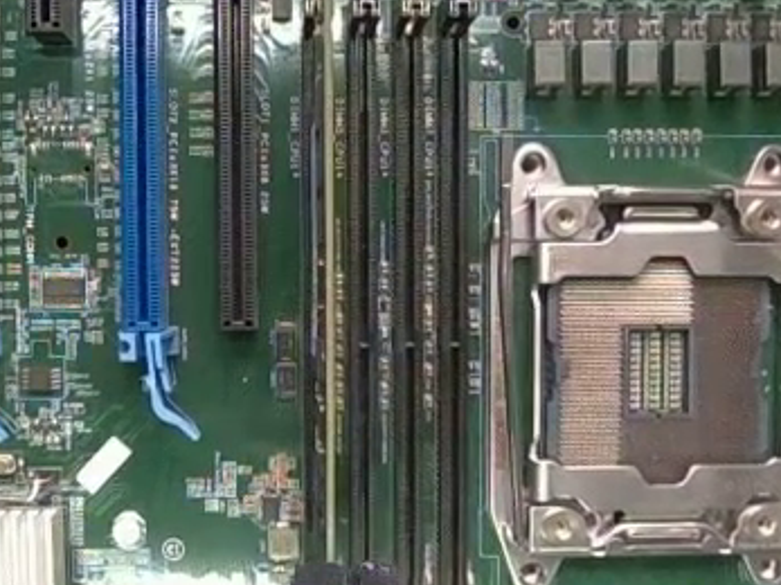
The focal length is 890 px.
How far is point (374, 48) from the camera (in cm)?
19.9
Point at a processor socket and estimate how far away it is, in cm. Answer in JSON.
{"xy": [667, 325], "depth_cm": 20.2}
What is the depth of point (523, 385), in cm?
20.3
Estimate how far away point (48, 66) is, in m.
0.20
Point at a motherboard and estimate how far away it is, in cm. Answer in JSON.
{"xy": [322, 133], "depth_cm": 19.9}
